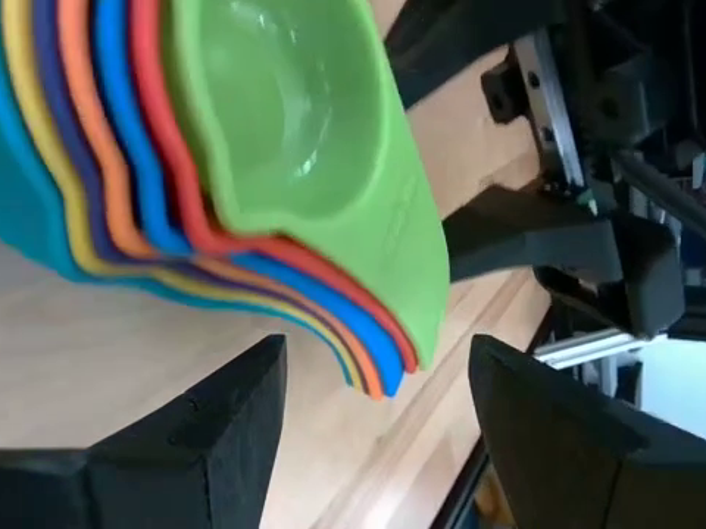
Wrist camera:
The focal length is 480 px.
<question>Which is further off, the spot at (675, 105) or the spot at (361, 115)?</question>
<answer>The spot at (675, 105).</answer>
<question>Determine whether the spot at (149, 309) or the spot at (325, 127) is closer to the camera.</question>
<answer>The spot at (325, 127).</answer>
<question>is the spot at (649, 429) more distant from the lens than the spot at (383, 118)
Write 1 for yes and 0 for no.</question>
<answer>0</answer>
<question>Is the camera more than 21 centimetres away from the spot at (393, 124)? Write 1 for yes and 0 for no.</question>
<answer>0</answer>
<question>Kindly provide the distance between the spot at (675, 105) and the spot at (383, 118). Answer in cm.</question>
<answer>9.2 centimetres.</answer>
